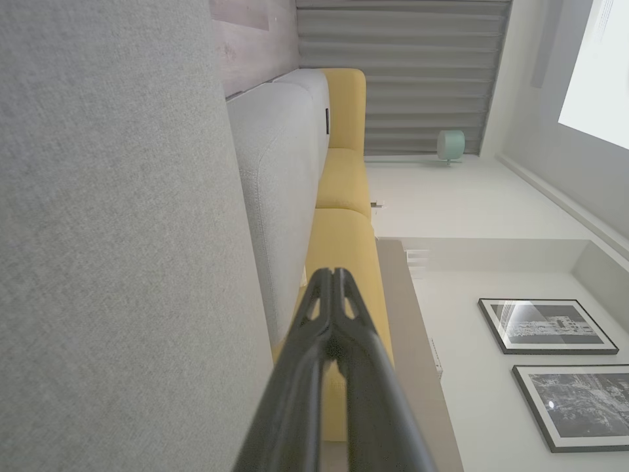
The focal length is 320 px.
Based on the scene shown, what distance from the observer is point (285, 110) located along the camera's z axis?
1035 mm

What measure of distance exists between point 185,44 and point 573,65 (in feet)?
11.606

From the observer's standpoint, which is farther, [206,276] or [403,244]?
[403,244]

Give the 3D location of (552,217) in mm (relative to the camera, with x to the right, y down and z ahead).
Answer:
(1831, -147, 2354)

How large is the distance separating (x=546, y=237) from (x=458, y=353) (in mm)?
1116

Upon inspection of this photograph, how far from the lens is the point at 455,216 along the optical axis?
2411 millimetres

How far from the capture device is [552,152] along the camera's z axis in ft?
9.304

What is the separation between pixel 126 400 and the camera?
0.185 m

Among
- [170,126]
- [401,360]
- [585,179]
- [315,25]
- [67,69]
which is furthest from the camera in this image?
[315,25]

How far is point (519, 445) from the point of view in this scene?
1.205 metres

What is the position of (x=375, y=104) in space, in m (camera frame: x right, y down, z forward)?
(0.687, -1.472, 3.616)

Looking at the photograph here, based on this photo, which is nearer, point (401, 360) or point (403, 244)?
point (401, 360)

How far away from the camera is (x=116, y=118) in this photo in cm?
18.2

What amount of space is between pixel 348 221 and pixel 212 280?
1437 millimetres

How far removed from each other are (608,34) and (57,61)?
3.398 m

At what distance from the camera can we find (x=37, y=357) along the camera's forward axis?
5.26 inches

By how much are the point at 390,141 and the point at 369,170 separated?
2.233ft

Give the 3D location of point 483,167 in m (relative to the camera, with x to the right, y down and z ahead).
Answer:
(1.849, -0.750, 3.430)

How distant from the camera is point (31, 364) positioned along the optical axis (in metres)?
0.131

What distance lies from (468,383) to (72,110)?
175.8cm

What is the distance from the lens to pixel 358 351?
7.0 centimetres

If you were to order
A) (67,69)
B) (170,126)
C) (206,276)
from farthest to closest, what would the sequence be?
1. (206,276)
2. (170,126)
3. (67,69)
